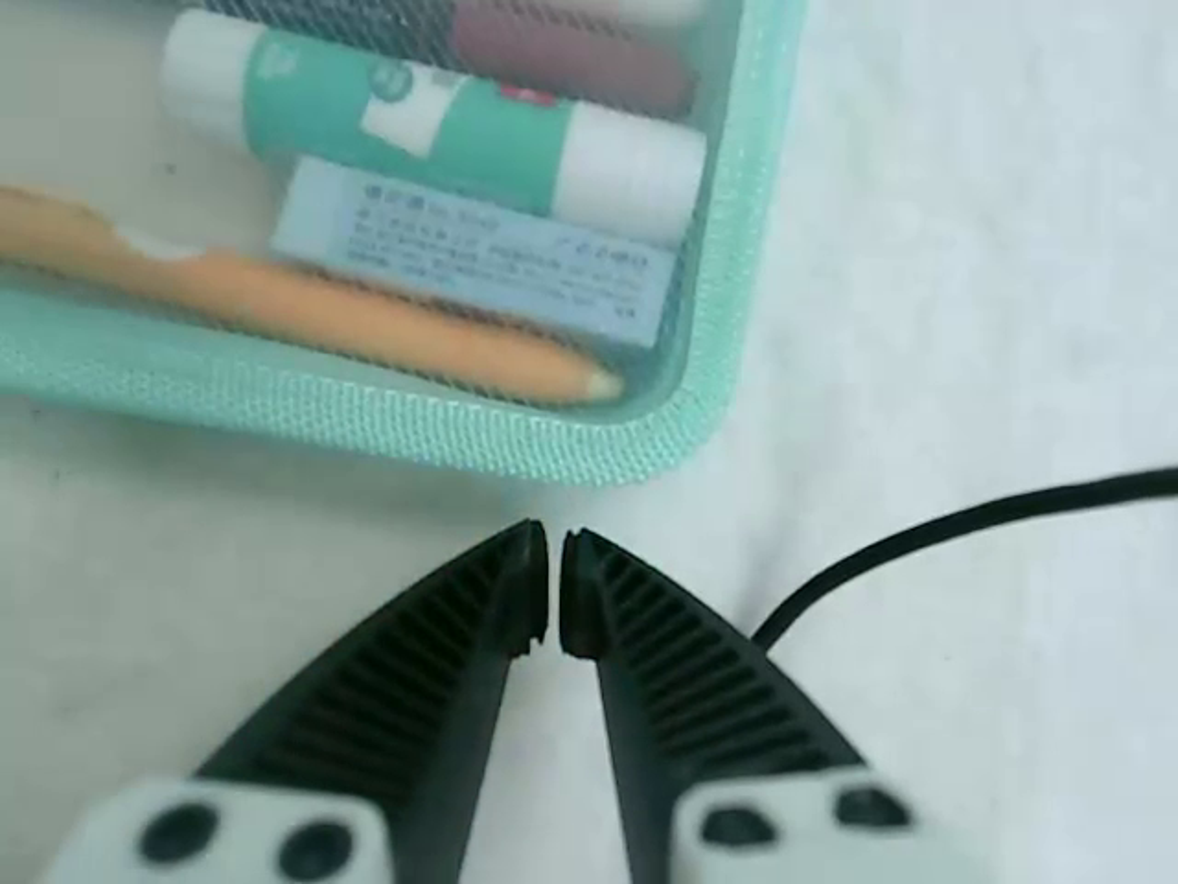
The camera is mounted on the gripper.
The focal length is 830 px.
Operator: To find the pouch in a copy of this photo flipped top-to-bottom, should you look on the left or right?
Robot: left
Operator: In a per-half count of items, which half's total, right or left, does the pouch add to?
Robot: left
